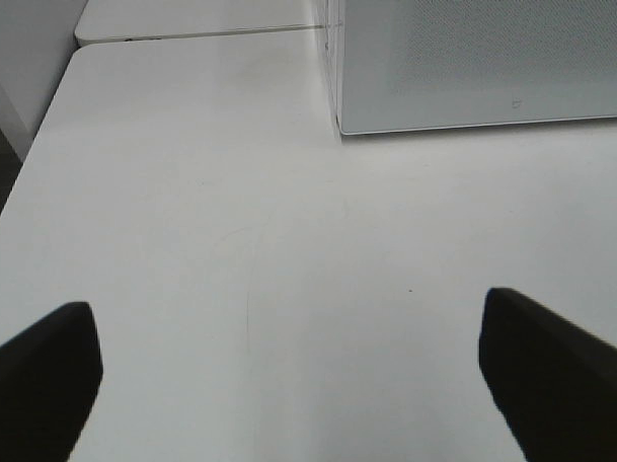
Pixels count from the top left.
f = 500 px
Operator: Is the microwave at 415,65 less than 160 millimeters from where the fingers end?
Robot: No
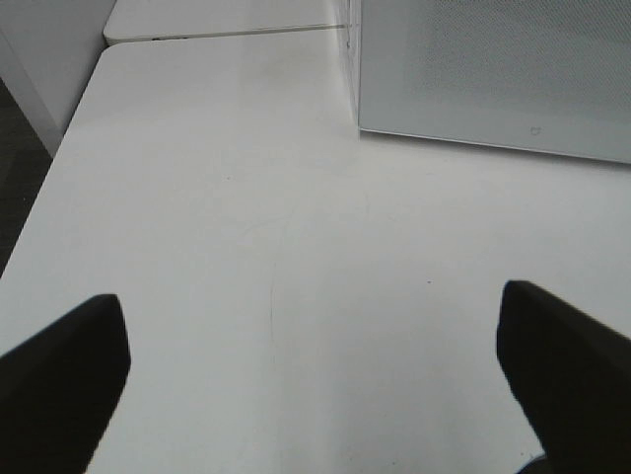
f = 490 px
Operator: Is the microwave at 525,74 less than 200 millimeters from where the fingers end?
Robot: No
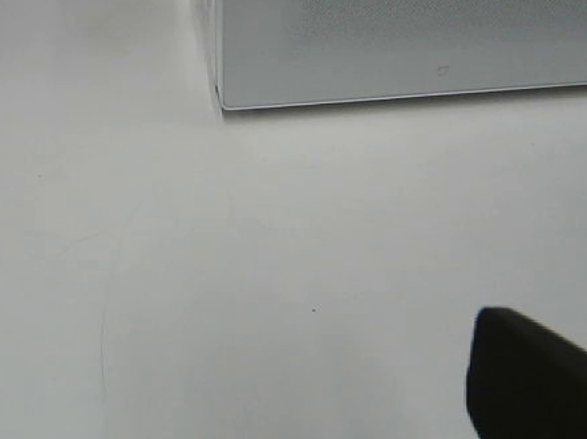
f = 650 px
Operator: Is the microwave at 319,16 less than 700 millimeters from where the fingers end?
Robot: Yes
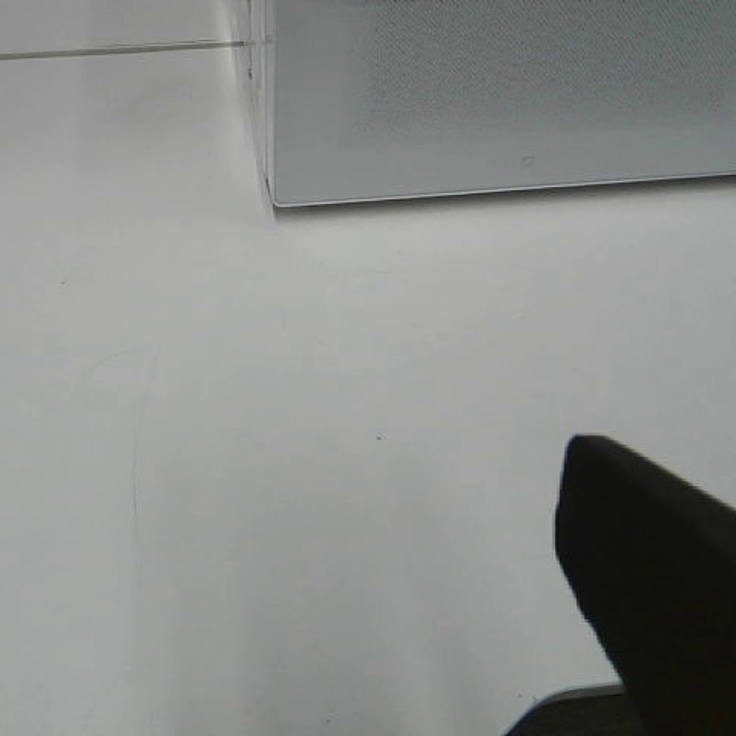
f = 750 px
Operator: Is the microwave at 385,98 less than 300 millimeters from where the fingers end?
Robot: No
